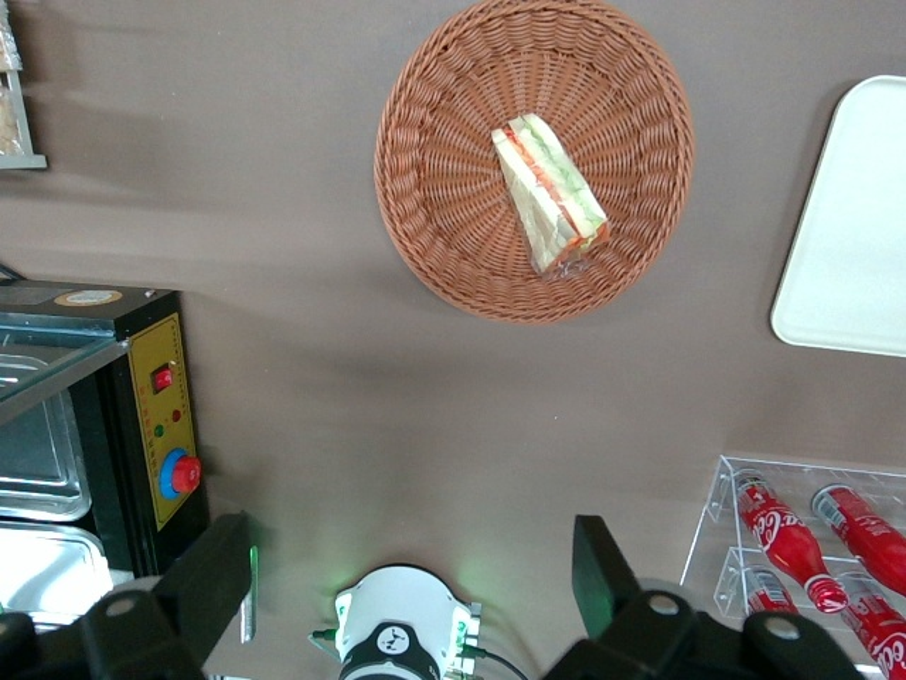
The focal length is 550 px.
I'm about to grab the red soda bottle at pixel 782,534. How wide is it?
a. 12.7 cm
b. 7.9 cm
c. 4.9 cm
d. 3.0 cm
c.
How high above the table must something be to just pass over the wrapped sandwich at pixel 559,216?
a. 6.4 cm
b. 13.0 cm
b.
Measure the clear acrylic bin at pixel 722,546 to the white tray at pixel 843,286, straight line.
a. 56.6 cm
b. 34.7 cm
b.
